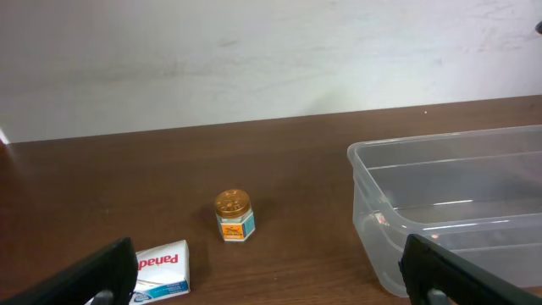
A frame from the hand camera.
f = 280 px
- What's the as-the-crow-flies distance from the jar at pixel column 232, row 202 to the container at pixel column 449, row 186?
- 25.6 cm.
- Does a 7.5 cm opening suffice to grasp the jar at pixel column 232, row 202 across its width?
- Yes.
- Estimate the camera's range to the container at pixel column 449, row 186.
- 32.5 cm.
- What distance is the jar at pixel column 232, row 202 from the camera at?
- 29.9 cm.
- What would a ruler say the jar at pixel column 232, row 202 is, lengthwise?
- 5.9 cm.
